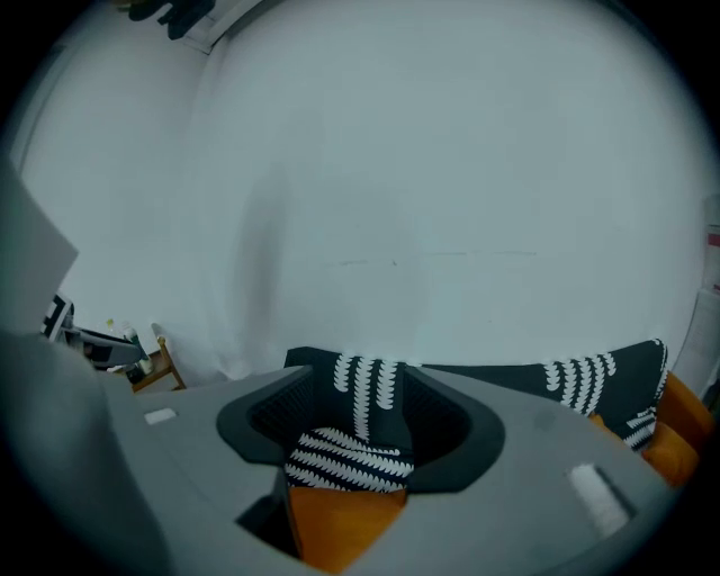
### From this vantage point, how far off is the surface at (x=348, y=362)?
approx. 0.466 m

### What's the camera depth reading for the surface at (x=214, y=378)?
approx. 0.775 m

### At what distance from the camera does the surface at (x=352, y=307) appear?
approx. 0.456 m

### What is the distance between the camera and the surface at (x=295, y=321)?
approx. 0.549 m

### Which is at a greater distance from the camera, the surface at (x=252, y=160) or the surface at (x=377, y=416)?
the surface at (x=252, y=160)

